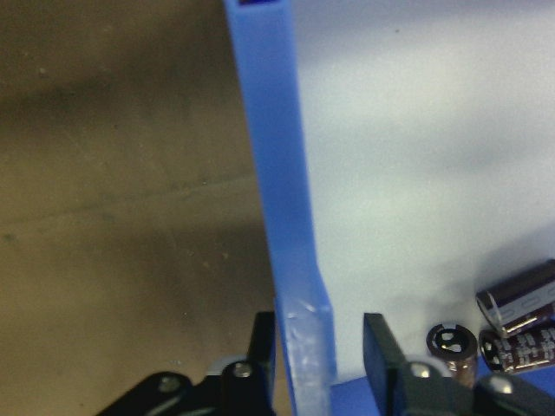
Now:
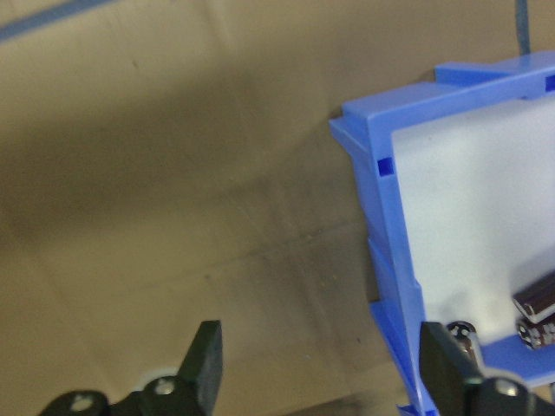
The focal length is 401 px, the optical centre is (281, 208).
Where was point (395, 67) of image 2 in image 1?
out of view
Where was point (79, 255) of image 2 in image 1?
out of view
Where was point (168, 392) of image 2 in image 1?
on the gripper
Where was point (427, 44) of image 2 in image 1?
out of view
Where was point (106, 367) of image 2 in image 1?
out of view
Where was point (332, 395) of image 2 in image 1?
out of view
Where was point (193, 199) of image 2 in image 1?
out of view
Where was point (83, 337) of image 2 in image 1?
out of view
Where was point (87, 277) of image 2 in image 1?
out of view
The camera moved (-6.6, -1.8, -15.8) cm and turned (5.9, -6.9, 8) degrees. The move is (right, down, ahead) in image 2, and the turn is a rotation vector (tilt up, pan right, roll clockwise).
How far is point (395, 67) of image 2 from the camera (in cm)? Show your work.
In image 1: out of view, so can't triangulate
Depth ≈ 29.3 cm
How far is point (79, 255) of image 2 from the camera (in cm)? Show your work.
In image 1: out of view, so can't triangulate
Depth ≈ 32.9 cm
